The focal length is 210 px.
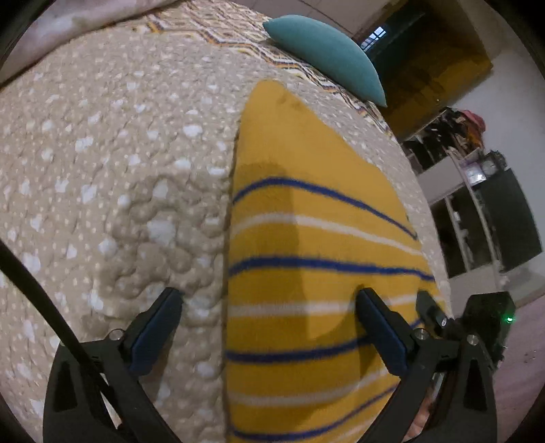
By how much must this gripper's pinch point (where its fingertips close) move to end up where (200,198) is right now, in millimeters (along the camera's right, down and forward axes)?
(-45, -55, 3)

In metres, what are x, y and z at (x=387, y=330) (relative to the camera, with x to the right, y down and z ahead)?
(0.049, 0.041, 0.069)

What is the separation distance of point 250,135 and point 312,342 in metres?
0.126

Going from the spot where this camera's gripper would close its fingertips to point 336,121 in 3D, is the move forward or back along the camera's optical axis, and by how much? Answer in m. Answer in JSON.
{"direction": "forward", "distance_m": 0.173}

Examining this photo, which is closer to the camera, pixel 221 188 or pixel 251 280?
pixel 251 280

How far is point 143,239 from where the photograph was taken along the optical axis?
0.105m

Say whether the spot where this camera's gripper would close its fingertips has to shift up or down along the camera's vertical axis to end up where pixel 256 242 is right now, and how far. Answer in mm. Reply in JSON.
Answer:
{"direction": "up", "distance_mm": 29}

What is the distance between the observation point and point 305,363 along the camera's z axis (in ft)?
0.244

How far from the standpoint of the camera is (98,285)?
0.269ft

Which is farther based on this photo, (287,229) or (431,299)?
(431,299)

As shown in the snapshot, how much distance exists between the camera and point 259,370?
0.075 metres

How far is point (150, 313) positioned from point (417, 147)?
2433 mm

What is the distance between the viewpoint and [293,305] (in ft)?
0.270

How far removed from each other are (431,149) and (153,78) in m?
2.279

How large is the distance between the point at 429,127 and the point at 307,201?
2382 mm

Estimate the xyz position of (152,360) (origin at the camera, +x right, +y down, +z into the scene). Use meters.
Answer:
(-0.050, 0.056, 0.067)

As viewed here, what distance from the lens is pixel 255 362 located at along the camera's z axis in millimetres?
77

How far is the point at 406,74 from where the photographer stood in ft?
5.685

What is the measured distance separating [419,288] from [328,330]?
10.9cm

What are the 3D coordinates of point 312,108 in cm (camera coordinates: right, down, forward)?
(6.8, -18.7, 28.1)

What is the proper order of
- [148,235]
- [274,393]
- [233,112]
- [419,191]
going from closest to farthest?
[274,393] < [148,235] < [233,112] < [419,191]

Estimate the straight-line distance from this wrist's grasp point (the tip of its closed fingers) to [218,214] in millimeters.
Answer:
55

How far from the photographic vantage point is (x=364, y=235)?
11.2cm

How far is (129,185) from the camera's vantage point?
0.111m

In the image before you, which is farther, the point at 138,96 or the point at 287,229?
the point at 138,96

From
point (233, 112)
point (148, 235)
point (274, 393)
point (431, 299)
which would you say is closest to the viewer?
point (274, 393)

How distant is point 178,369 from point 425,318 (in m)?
0.188
